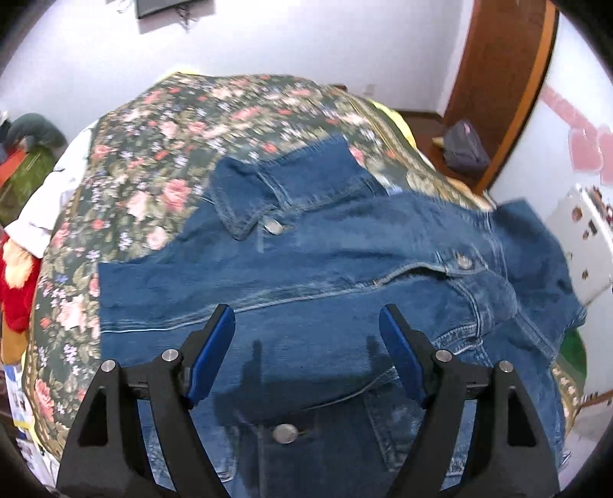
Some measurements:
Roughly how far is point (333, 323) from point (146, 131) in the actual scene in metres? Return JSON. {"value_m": 0.560}
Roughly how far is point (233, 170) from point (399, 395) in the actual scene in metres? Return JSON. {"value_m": 0.290}
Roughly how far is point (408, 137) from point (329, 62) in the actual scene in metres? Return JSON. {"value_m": 1.256}
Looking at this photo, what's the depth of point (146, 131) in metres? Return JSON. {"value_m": 0.404}
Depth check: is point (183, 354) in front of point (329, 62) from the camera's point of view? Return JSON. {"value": true}
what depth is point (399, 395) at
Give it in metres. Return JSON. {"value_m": 0.142}
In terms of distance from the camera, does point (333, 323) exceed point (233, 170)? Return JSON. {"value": false}
